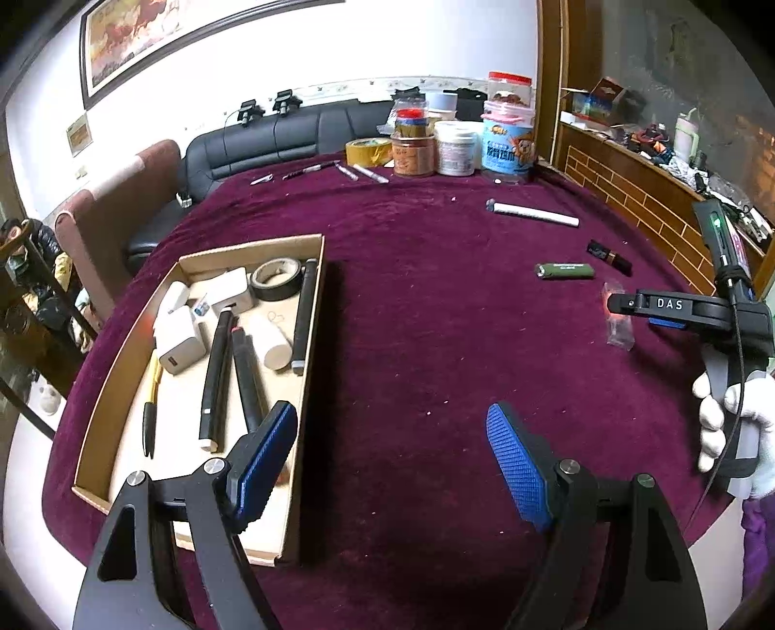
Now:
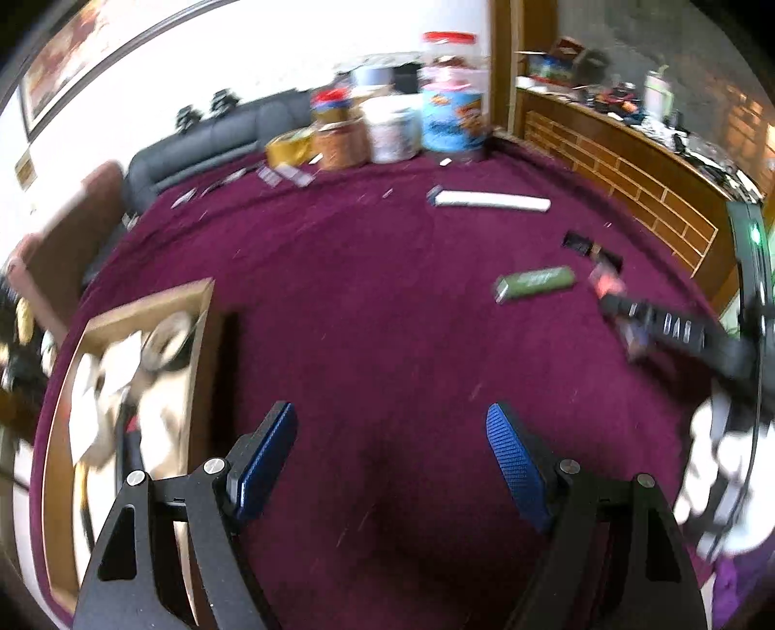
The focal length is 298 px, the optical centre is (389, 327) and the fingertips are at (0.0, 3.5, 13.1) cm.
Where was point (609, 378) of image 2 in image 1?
[619, 358]
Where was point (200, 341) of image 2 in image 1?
[317, 274]
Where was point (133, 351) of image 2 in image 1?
[241, 277]
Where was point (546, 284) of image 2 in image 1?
[574, 270]
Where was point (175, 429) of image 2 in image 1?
[288, 337]
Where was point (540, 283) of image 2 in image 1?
[570, 269]
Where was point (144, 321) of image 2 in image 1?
[247, 259]
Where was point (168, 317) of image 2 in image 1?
[275, 258]
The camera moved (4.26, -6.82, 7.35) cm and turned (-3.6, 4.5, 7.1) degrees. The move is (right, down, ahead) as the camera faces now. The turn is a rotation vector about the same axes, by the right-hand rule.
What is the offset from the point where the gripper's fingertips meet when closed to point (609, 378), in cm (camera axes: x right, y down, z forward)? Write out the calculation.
Same point in image 1: (619, 358)
Lens distortion: too large to triangulate
Estimated depth ≈ 17.7 cm
Right of the camera ≈ 16.6 cm
Down from the camera ≈ 3.9 cm
Offset = (right, down, depth) − fingertips = (16.6, 3.9, 17.7) − (0.0, 3.5, 13.1) = (16.6, 0.4, 4.6) cm
Between the fingers? no
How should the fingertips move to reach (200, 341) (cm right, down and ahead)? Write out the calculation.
Same point in image 1: (317, 274)
Lens distortion: too large to triangulate
Estimated depth ≈ 18.1 cm
Right of the camera ≈ -13.4 cm
Down from the camera ≈ 1.0 cm
Offset = (right, down, depth) − fingertips = (-13.4, 1.0, 18.1) − (0.0, 3.5, 13.1) = (-13.4, -2.5, 5.0) cm
Between the fingers? no
